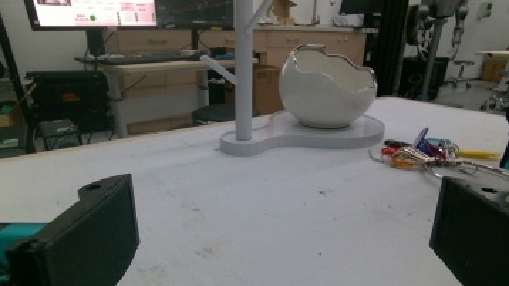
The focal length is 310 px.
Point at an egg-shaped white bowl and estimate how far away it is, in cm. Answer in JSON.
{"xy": [327, 86], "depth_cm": 38.0}
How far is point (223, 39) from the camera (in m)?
1.98
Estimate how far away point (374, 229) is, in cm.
22.7
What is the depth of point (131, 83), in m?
1.77
